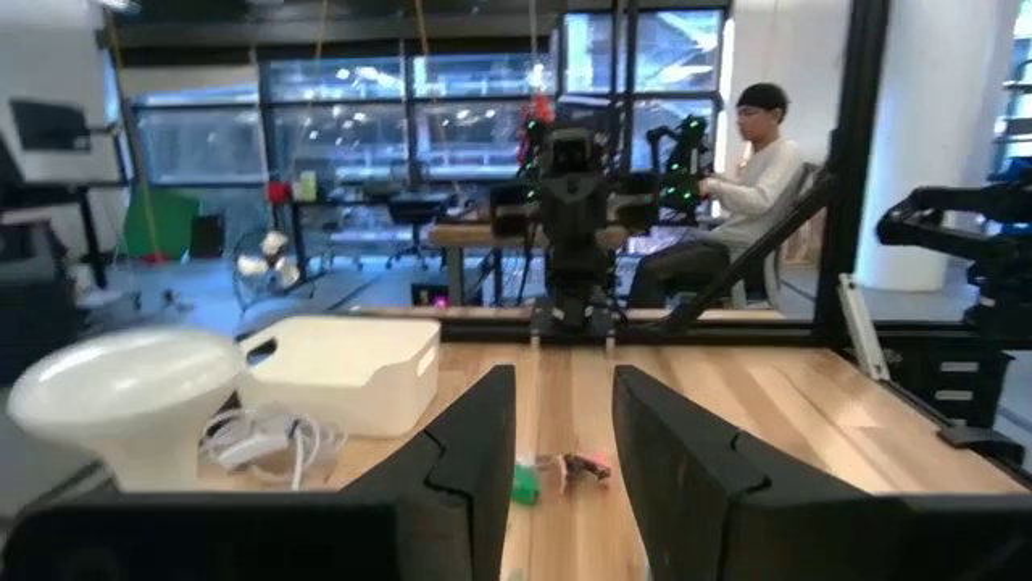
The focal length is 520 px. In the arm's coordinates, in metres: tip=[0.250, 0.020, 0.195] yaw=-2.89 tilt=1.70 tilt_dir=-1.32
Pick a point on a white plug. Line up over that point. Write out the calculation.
White plug: pixel (263, 444)
Where the gripper would land: below the picture
Error right in the picture ≈ -0.237 m
Error up in the picture ≈ 0.310 m
Picture right, in the arm's axes = (cos(yaw), sin(yaw)) = (cos(-2.89), sin(-2.89)) = (-0.969, -0.249)
Picture up, in the arm's axes = (-sin(yaw), cos(yaw)) = (0.249, -0.969)
Move = error right × picture right + error up × picture up = -0.237 × (-0.969, -0.249) + 0.310 × (0.249, -0.969) = (0.307, -0.241) m
New position = tip + move = (0.250, 0.020) + (0.307, -0.241) = (0.557, -0.221) m
Distance to move = √(0.307² + (-0.241)²) = 0.390 m
Lined up to begin with (within 0.02 m)? 0.390 ≥ 0.02, so no
